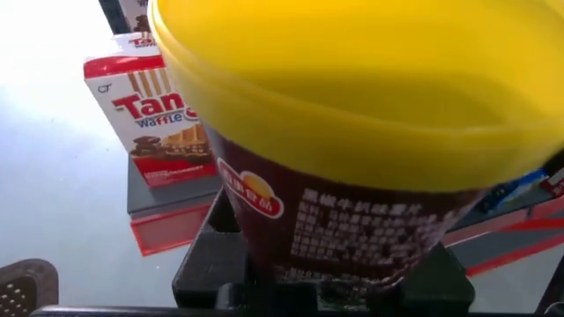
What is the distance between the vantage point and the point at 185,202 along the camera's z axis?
29.2cm

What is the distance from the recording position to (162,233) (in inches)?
11.58
